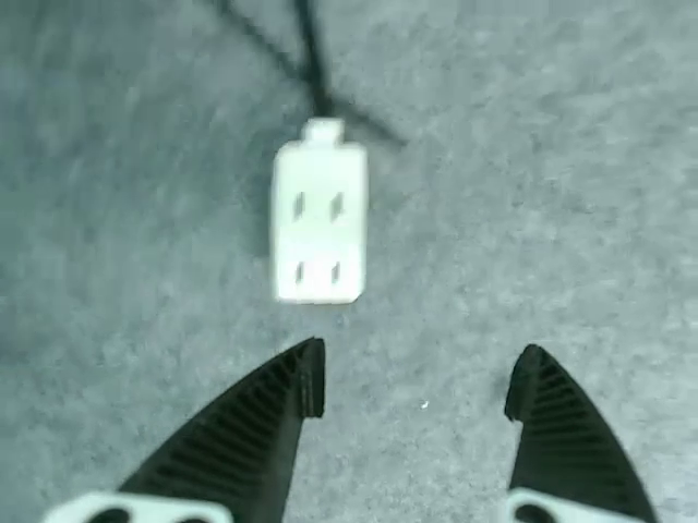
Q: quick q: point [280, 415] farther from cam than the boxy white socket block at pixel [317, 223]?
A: nope
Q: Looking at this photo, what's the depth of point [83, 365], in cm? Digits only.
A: 19.4
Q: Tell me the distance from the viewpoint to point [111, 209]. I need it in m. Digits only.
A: 0.174
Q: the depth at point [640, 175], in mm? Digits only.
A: 169
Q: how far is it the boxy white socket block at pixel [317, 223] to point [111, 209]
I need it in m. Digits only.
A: 0.076
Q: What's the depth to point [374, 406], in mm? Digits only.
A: 200
